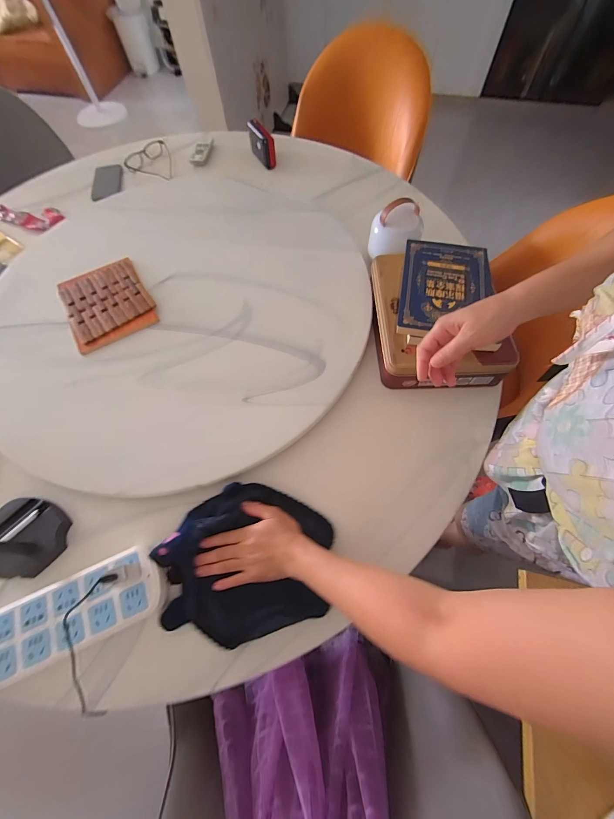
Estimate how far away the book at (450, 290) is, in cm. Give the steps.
Endpoints: (400, 291), (493, 292)
True size ≈ 16.2 cm
Apparent size = √((493 − 400)² + (292 − 291)²) = 93 px
Focal length ≈ 320 px
Distance = focal length × true size ÷ apparent size = 320 × 16.2 ÷ 93 = 55.7 cm
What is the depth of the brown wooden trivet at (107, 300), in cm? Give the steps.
Endpoints: (71, 331), (153, 299)
True size ≈ 17.6 cm
Apparent size = √((153 − 71)² + (331 − 299)²) = 88 px
Distance = focal length × true size ÷ apparent size = 320 × 17.6 ÷ 88 = 64.0 cm
